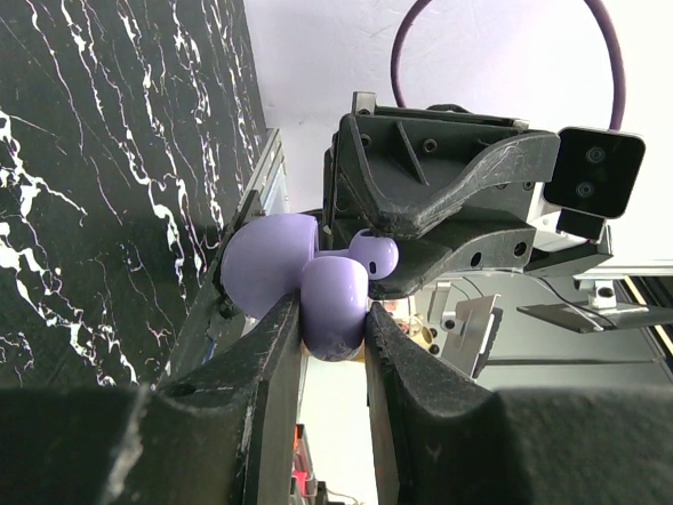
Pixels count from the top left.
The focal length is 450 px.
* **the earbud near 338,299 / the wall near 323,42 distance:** 640 mm
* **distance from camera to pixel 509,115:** 733 mm
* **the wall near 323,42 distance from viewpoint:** 681 mm
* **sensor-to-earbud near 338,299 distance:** 136 mm
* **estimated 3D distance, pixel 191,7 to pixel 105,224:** 267 mm
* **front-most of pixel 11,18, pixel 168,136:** pixel 11,18
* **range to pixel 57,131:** 256 mm
